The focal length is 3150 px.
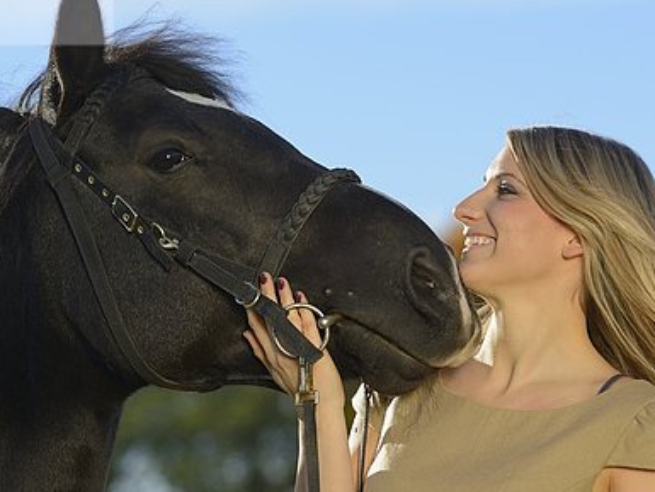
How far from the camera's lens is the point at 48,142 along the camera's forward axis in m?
7.46

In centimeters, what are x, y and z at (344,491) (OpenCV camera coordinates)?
(4, 60, 771)

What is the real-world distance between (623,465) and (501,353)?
0.95 metres

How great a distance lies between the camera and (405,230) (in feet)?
23.5

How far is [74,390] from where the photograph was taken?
7171 millimetres

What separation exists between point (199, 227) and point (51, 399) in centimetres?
52

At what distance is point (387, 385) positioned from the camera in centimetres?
730

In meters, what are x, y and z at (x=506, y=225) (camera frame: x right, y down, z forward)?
(0.45, -0.05, 7.90)

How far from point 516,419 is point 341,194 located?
30.4 inches

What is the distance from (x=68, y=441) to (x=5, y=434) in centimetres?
15

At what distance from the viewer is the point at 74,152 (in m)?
7.40

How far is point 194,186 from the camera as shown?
23.7 feet

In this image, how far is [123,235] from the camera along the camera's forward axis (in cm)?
728

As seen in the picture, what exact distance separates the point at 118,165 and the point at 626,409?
4.35ft

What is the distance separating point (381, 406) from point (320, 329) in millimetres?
1095

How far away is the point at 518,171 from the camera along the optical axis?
8097 mm

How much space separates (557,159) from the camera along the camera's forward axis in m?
8.03

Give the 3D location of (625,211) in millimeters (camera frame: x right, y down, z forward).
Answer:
(756, -86, 7992)
